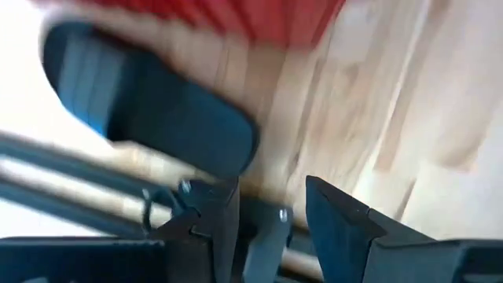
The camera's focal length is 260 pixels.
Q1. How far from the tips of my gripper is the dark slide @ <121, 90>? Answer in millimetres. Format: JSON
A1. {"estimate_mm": 219}

